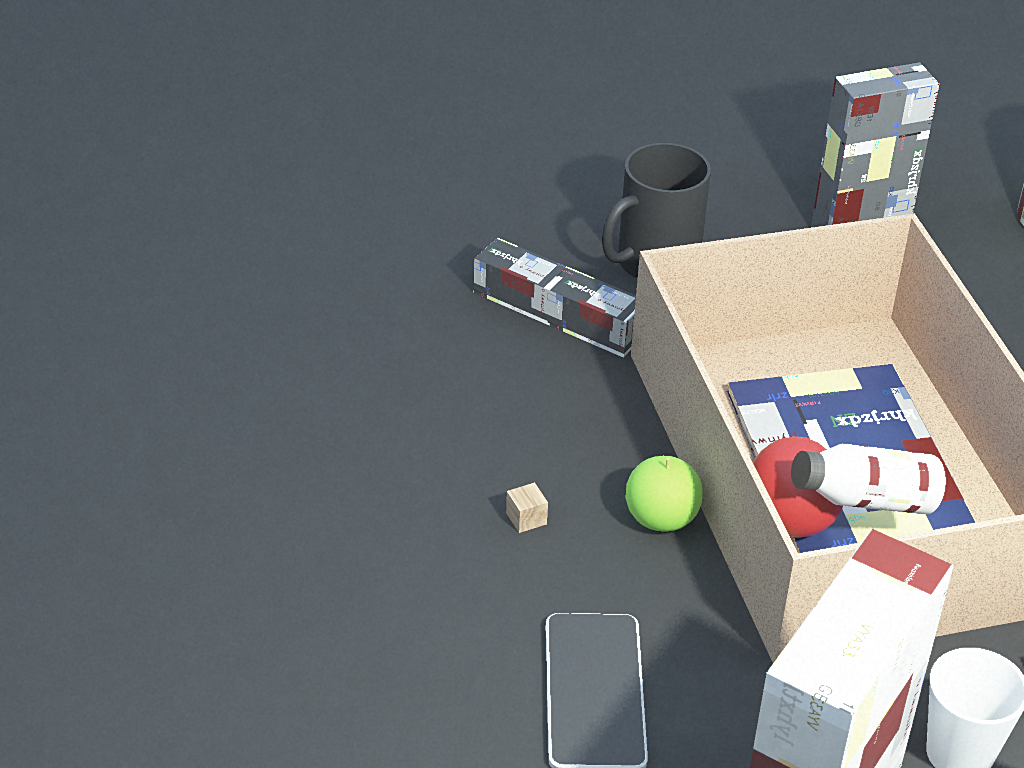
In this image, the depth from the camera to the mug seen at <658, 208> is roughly 1.79 metres.
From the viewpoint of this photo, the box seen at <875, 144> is 1.82 metres away.
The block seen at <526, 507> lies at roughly 1.58 metres from the camera.
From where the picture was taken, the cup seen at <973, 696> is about 1.43 metres away.
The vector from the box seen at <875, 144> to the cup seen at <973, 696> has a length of 0.60 metres.
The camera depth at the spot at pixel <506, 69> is 2.13 metres.
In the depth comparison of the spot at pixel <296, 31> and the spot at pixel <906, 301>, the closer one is the spot at pixel <906, 301>.
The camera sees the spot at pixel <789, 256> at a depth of 1.73 metres.
